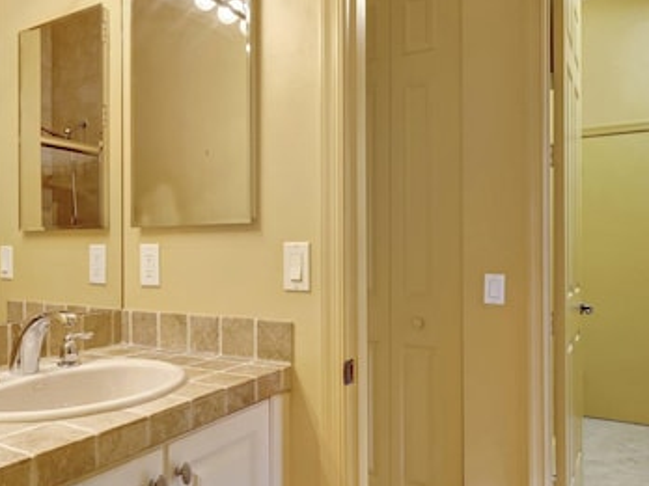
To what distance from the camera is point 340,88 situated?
1.26 metres

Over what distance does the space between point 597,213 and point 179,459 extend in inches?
153

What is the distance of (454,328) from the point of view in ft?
7.13

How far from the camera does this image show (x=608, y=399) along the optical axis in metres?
4.08

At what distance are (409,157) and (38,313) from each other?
1.54 metres

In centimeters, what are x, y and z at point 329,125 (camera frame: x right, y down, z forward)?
(0, -27, 127)

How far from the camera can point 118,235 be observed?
5.13 ft

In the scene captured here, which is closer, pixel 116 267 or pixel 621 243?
pixel 116 267

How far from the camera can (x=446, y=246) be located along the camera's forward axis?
220 cm

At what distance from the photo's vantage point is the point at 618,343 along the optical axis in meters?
4.05

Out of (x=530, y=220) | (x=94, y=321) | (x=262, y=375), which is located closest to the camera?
(x=262, y=375)

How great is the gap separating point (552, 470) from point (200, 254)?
1.53 metres

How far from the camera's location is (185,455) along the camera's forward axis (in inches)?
39.3

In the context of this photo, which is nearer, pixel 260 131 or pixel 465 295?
pixel 260 131

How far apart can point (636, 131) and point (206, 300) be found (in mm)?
3662

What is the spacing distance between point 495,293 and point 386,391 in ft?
2.07

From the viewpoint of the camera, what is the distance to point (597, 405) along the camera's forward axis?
411 centimetres

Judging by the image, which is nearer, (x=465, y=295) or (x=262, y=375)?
(x=262, y=375)

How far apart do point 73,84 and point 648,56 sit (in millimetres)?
3855

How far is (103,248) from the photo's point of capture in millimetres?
1562

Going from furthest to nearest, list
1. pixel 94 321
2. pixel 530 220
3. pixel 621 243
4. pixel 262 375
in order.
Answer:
pixel 621 243 > pixel 530 220 > pixel 94 321 > pixel 262 375

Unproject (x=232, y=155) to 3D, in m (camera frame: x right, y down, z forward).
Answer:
(-0.25, -0.23, 1.38)

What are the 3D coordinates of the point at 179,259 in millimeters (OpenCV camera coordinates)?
(-409, 48, 1464)
